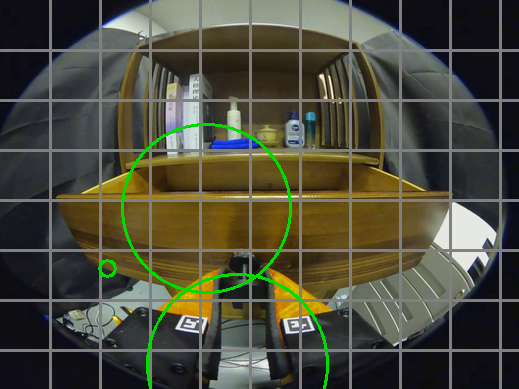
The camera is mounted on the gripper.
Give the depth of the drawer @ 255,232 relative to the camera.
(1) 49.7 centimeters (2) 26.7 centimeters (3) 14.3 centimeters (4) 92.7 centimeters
(3) 14.3 centimeters
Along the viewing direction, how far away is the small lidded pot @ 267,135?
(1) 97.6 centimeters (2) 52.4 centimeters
(2) 52.4 centimeters
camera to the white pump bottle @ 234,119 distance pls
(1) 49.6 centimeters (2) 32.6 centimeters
(1) 49.6 centimeters
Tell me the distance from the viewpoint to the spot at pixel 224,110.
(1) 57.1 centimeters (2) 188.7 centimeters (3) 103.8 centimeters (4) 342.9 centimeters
(1) 57.1 centimeters
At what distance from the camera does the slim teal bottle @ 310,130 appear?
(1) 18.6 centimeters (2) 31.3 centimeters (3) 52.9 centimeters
(3) 52.9 centimeters
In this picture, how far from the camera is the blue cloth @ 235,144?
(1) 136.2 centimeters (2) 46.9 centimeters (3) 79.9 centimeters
(2) 46.9 centimeters
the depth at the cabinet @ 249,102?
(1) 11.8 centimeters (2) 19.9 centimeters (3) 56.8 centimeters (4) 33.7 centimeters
(3) 56.8 centimeters
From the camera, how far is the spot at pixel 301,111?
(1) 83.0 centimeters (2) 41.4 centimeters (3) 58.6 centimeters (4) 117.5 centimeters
(3) 58.6 centimeters
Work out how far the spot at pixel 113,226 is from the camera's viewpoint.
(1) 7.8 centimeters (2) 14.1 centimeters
(2) 14.1 centimeters
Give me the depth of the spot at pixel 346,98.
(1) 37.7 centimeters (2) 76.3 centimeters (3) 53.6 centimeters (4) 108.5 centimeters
(1) 37.7 centimeters
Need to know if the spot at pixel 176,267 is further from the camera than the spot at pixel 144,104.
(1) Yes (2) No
(2) No
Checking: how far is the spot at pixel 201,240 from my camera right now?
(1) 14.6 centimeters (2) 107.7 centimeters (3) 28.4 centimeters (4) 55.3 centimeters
(1) 14.6 centimeters
